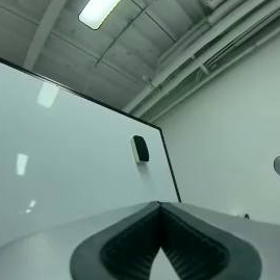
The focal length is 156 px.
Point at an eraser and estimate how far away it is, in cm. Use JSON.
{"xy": [140, 150], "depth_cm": 62.3}
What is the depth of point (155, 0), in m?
1.260
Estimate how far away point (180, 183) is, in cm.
171.3
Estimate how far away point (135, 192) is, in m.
0.524
